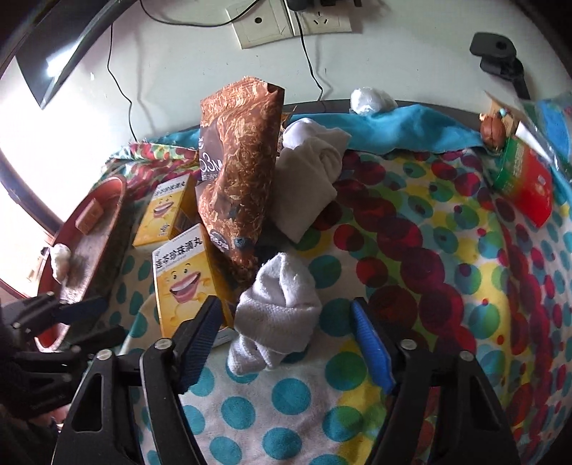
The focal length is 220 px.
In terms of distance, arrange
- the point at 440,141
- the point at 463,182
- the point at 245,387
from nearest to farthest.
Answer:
1. the point at 245,387
2. the point at 463,182
3. the point at 440,141

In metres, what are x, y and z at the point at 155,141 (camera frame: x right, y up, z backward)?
(-0.249, 0.196, -0.338)

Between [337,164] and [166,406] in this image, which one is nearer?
[166,406]

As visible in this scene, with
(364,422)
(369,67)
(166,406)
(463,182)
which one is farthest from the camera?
(369,67)

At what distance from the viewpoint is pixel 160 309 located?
0.429 ft

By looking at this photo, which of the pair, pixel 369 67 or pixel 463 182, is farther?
pixel 369 67

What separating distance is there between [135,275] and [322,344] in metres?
0.197

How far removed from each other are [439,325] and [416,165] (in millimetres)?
151

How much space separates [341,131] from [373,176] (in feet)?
0.169

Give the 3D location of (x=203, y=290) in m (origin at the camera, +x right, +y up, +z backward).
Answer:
(-0.051, -0.030, -0.130)

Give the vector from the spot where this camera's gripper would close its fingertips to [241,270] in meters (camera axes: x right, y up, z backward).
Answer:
(-0.031, 0.018, -0.018)

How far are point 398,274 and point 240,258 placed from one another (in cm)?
10.6

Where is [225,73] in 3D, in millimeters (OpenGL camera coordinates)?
(-100, 288, -282)

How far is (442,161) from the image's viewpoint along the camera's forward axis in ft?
0.567

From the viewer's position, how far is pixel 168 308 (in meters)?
0.129

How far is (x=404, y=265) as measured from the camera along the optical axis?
136mm

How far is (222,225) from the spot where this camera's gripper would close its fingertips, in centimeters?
6.1

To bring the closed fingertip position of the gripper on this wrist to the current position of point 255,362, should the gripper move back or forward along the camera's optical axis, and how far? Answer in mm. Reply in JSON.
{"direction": "back", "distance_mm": 22}

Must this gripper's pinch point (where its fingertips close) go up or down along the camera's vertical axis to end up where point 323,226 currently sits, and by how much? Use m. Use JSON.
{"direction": "up", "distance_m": 0.049}

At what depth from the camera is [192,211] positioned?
204 mm

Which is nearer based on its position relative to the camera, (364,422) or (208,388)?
(364,422)

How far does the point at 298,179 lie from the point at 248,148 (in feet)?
0.174

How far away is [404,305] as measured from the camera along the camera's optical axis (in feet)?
0.402

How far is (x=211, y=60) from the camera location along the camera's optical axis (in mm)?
259

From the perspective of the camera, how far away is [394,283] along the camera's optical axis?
0.432 feet

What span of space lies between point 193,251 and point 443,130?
28.9 cm

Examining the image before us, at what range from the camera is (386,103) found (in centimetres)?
21.2
